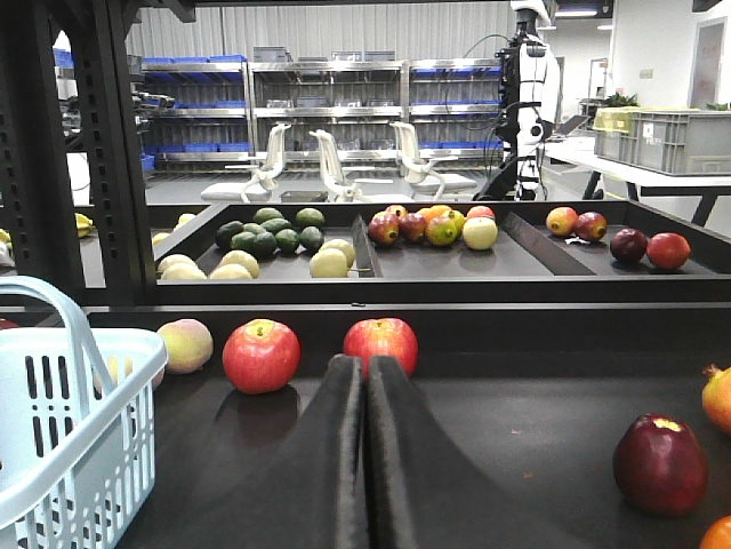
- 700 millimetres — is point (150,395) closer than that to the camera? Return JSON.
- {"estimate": true}
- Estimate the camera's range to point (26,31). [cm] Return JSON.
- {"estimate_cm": 81.3}
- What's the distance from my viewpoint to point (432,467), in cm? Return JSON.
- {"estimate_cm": 7.6}
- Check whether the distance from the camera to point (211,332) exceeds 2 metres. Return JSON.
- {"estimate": false}
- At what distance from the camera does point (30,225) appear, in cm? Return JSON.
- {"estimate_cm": 85.0}
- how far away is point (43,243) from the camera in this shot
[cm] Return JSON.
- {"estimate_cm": 86.9}
